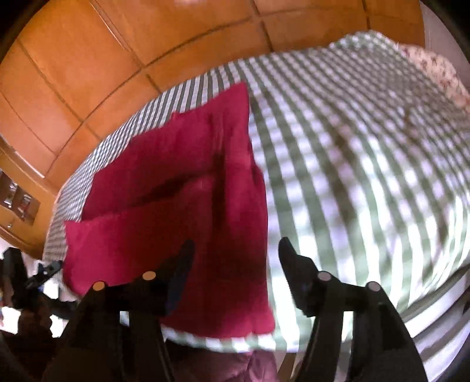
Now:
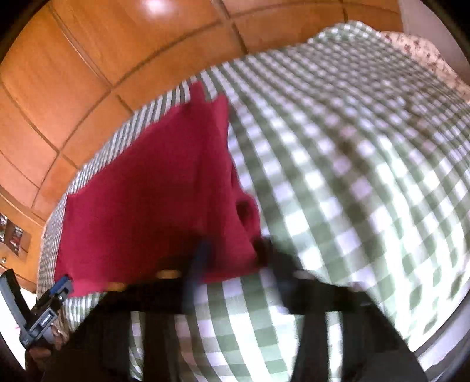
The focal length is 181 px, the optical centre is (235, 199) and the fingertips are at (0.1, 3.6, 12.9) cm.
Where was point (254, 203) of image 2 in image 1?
[265, 174]
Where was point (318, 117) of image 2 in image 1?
[324, 115]
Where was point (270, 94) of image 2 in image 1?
[288, 92]
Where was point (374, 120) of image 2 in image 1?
[370, 124]
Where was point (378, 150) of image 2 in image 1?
[366, 147]
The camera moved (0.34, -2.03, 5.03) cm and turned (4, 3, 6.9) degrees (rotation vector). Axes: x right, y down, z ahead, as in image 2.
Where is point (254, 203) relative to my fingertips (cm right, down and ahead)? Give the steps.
Same point in image 1: (265, 174)
Lens distortion: small
Corrected for the turn = (265, 174) rotated by (-4, -3, -6.9) degrees = (253, 184)
Parallax in y = 184 - 203 = -19 px
Pixels from centre = 184 - 199 = -15 px
Depth = (focal length * move down - pixels from centre * move ahead) / parallax = (181 * (-2.03) - (-15) * 5.03) / (-19) = (-367.43 - (-75.45)) / (-19) = -291.98 / (-19) = 15.4 cm
Right of the camera = (x - centre x) * depth / focal length = (254 - 235) * 15.4 / 181 = 1.6 cm
Down from the camera = (y - centre y) * depth / focal length = (203 - 199) * 15.4 / 181 = 0.3 cm
Offset = (right, down, depth) - fingertips = (1.6, 0.3, 15.4) - (0.1, 3.6, 12.9) = (1.5, -3.3, 2.5) cm
Between the fingers? no
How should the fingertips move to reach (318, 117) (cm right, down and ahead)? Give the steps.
Same point in image 1: (324, 115)
Lens distortion: too large to triangulate
Depth by eye ~ 18.1 cm
Right of the camera ~ 9.7 cm
Down from the camera ~ -9.7 cm
Offset = (right, down, depth) - fingertips = (9.7, -9.7, 18.1) - (0.1, 3.6, 12.9) = (9.6, -13.3, 5.2) cm
Between the fingers? no
